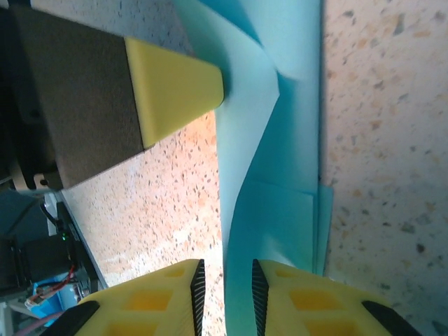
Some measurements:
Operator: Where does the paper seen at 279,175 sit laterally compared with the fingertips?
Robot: About 19 millimeters right.
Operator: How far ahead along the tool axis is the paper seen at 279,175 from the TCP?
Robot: 22 millimeters more.
